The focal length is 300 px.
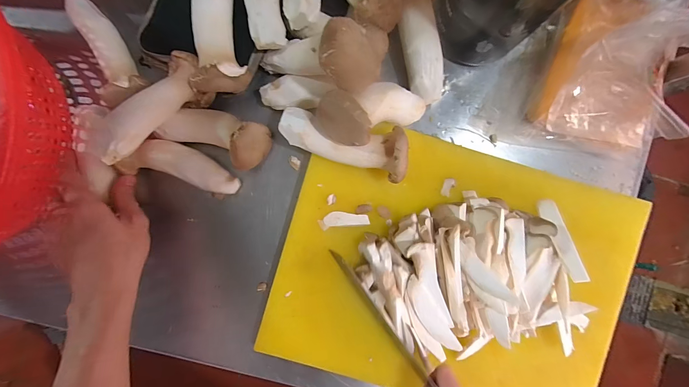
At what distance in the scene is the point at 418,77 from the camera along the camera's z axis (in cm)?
33.4

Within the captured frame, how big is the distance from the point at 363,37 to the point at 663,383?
176.3 cm

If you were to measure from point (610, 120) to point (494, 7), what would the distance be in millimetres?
171

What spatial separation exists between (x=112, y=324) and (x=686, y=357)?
76.61 inches

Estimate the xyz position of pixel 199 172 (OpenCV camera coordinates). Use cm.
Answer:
(-16.0, -2.3, 32.7)

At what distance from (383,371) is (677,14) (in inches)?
19.79

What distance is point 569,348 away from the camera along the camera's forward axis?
0.331 m

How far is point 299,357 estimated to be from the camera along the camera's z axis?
1.138 feet

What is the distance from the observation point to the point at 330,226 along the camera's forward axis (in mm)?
340

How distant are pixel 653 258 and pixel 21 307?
1.989 meters

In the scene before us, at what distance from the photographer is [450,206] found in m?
0.331

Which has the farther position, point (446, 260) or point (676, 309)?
point (676, 309)

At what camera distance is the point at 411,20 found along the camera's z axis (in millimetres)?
322

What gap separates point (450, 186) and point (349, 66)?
0.582 feet

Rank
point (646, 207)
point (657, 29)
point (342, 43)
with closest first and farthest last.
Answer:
point (342, 43)
point (657, 29)
point (646, 207)

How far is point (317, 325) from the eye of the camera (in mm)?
346

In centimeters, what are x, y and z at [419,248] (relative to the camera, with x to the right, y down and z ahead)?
(7.6, 5.5, 29.9)

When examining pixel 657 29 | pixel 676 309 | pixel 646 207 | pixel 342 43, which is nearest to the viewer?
pixel 342 43

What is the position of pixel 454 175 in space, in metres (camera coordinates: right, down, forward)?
(0.128, -0.021, 0.343)

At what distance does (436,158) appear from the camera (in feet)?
1.132

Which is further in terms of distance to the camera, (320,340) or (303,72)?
(320,340)

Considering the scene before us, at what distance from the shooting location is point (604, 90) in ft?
0.974

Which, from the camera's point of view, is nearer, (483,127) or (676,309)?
(483,127)
